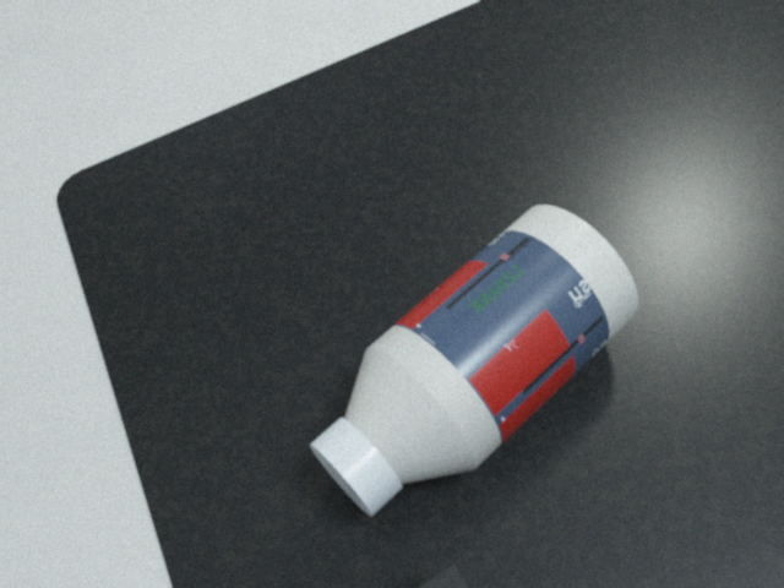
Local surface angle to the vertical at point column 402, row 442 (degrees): 44 degrees
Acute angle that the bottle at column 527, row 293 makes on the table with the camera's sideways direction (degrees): 42 degrees
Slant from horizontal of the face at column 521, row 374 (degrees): 51 degrees
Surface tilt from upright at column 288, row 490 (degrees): 90 degrees
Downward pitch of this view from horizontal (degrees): 57 degrees
